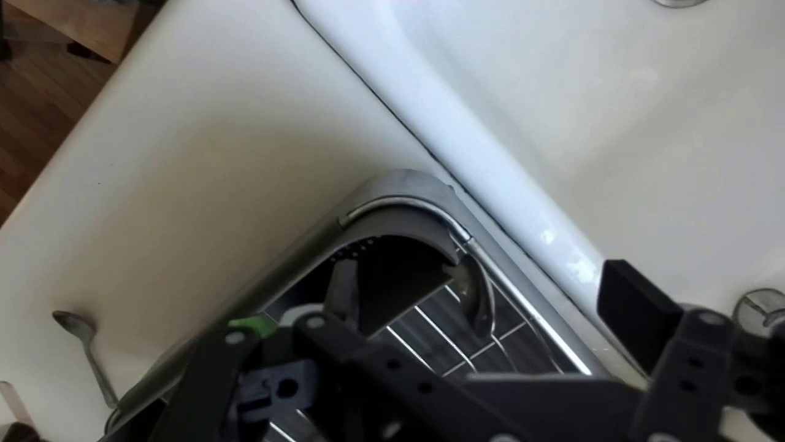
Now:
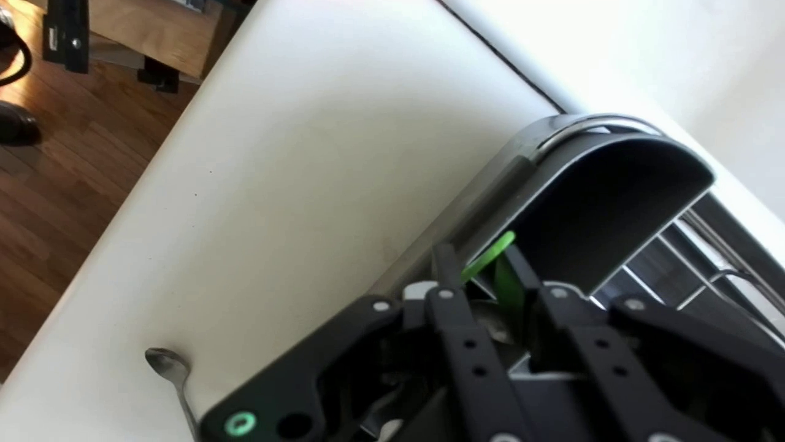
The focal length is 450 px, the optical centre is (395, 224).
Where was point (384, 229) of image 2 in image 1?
[268, 235]
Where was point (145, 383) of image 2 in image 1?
[53, 338]
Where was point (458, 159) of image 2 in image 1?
[336, 183]
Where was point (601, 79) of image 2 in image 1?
[464, 133]
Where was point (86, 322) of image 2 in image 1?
[1, 279]
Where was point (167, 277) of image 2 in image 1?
[73, 251]
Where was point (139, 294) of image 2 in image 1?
[48, 262]
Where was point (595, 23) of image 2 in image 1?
[517, 49]
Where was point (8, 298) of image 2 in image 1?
out of view
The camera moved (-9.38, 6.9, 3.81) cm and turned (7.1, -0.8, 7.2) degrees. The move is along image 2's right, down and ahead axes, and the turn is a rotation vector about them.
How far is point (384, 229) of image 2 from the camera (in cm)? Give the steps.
Match in image 1: (268, 235)
Lens distortion: small
Without the rotation = (268, 235) rotated by (-7.1, 0.8, -7.2) degrees = (279, 307)
Disparity in x = 279 - 384 = -105 px
Pixels from centre = 279 - 395 = -116 px
Depth = (focal length × move right - pixels from centre × move ahead) / disparity = (450 × (-9.38) - (-116) × 3.81) / (-105) = (-4221 - (-441.96)) / (-105) = -3779.04 / (-105) = 36.0 cm
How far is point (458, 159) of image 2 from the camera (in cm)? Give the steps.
Match in image 1: (336, 183)
Lens distortion: small
Without the rotation = (336, 183) rotated by (-7.1, 0.8, -7.2) degrees = (341, 246)
Disparity in x = 341 - 458 = -117 px
Pixels from centre = 341 - 395 = -54 px
Depth = (focal length × move right - pixels from centre × move ahead) / disparity = (450 × (-9.38) - (-54) × 3.81) / (-117) = (-4221 - (-205.74)) / (-117) = -4015.26 / (-117) = 34.3 cm
